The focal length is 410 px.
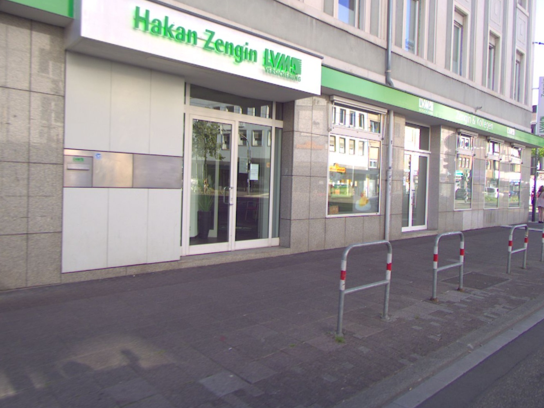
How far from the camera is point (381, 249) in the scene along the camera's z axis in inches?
360

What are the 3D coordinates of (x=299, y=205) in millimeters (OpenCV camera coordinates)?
(551, 21, 8354)

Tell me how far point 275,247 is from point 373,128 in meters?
4.50

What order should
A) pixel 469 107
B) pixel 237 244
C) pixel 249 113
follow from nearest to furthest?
pixel 237 244
pixel 249 113
pixel 469 107

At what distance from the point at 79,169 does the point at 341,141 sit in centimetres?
754

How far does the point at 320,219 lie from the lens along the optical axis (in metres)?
8.83

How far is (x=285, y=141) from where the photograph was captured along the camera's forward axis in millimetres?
8331

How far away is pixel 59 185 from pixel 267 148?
4632 millimetres

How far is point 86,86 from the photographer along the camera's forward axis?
17.6ft

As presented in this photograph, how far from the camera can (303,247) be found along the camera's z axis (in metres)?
8.50

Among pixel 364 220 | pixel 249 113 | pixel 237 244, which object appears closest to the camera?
pixel 237 244

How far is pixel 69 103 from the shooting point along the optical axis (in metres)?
5.22

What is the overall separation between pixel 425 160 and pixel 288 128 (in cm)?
645

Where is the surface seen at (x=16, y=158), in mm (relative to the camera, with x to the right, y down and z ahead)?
(-3173, -545, 4866)

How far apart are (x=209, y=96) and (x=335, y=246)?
13.7ft

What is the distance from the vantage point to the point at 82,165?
5355mm

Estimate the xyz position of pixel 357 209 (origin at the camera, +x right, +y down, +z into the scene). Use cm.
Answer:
(217, 13, 1044)

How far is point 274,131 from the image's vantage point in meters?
8.23

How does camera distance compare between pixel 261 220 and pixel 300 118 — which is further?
pixel 261 220

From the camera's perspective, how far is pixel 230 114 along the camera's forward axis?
7429 millimetres

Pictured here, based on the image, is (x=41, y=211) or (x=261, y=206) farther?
(x=261, y=206)

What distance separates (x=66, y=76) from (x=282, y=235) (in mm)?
4960

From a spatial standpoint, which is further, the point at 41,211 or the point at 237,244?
the point at 237,244
